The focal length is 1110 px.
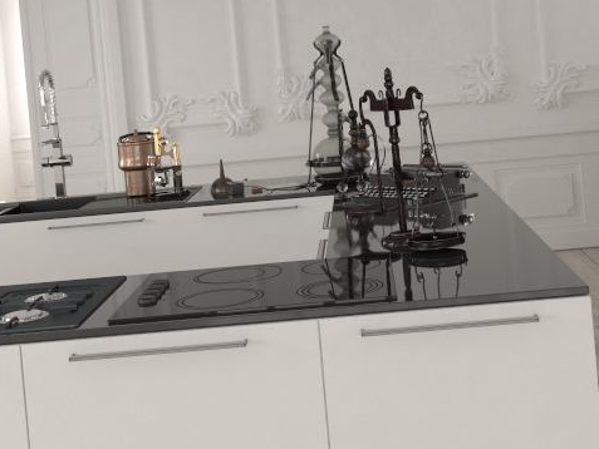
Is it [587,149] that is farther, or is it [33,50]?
[33,50]

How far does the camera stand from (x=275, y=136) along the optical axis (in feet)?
24.0

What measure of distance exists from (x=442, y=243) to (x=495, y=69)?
4.50 meters

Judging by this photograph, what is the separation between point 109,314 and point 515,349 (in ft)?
2.94

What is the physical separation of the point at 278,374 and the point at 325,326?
0.14 metres

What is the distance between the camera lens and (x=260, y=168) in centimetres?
733

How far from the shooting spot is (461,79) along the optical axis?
720 centimetres

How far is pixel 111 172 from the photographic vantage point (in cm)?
740

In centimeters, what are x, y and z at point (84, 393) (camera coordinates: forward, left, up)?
(244, 45, -35)

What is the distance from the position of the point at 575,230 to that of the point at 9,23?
25.1ft

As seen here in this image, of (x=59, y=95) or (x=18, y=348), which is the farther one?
(x=59, y=95)

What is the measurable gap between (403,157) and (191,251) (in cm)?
307

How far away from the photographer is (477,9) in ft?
23.4

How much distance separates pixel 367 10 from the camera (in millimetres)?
7164

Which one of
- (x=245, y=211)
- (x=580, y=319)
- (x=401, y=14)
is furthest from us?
(x=401, y=14)

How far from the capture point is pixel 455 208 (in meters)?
3.61

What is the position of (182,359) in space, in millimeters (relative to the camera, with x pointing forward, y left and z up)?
(2421, 245, -280)

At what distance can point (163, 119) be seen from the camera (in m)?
7.32

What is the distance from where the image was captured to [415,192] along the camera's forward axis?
381 cm

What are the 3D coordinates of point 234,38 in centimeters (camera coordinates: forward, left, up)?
(721, 43, 122)

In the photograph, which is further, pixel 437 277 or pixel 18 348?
pixel 437 277

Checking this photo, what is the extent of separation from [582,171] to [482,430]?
5106 mm

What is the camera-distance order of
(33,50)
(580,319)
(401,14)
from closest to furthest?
1. (580,319)
2. (401,14)
3. (33,50)
